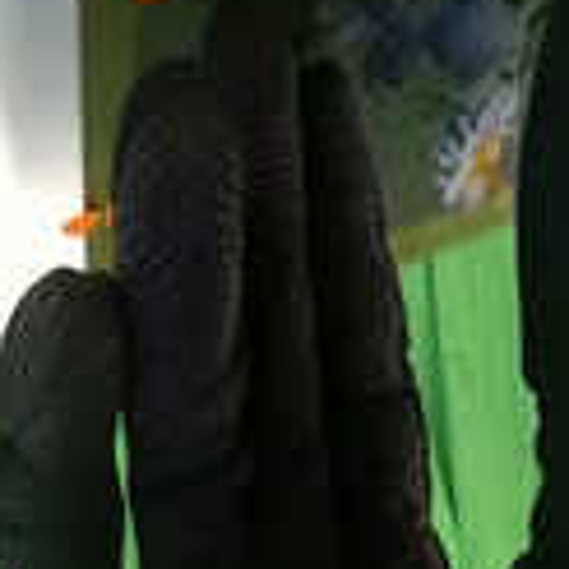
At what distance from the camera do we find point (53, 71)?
0.117 m

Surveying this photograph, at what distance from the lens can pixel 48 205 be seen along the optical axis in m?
0.161

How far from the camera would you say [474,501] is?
4.318 ft

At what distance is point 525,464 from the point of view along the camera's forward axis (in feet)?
4.509

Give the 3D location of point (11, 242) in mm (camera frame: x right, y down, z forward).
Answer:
(-91, -8, 170)

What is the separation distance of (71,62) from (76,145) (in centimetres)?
2.8

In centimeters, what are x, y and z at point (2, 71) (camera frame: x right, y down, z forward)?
(-6.1, -2.6, 11.1)

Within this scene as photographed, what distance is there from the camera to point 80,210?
0.170 metres

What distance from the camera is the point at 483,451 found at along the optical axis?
1.342 meters

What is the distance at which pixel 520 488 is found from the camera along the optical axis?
1.360 metres

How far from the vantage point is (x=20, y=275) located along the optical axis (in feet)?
0.630
